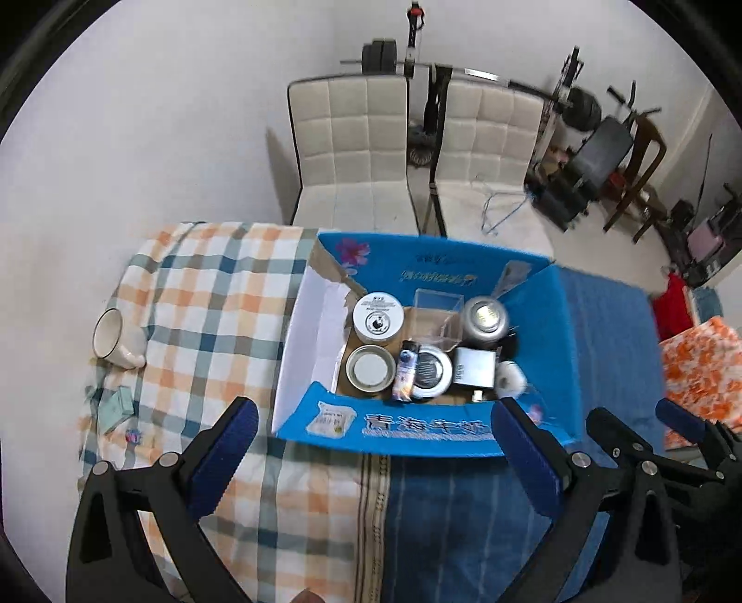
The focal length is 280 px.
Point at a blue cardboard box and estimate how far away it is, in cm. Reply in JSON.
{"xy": [418, 432], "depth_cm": 29.4}
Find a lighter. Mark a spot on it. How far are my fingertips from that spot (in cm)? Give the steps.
Where the fingertips would meet: at (372, 389), depth ≈ 13.1 cm
Lighter: at (405, 370), depth ≈ 35.3 cm
Forward = object depth - fingertip depth = 35.3 - 13.1 = 22.2 cm
Right of the fingertips ≈ 4.1 cm
Down from the fingertips ≈ 3.4 cm
Straight-line distance = √(forward² + right² + down²) = √(22.2² + 4.1² + 3.4²) = 22.8 cm
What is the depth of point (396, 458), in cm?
34.5
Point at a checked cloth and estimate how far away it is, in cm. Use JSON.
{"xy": [209, 301], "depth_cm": 43.3}
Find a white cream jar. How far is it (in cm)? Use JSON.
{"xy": [377, 317], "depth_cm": 38.1}
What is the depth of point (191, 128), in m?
0.495
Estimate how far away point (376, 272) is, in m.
0.394
